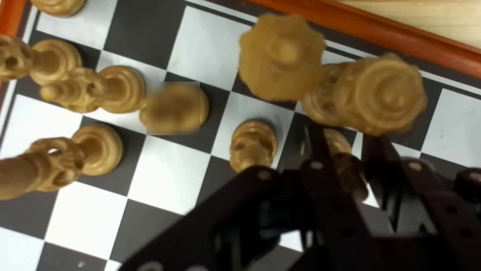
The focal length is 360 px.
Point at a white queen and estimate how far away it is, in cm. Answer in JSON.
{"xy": [371, 93], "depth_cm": 11.1}
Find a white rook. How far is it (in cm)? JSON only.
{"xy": [340, 143], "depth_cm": 20.2}
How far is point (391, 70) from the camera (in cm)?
11.1
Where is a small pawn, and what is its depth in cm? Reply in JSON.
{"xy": [256, 137], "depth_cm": 17.2}
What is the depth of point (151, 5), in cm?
20.8
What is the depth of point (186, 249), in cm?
8.6
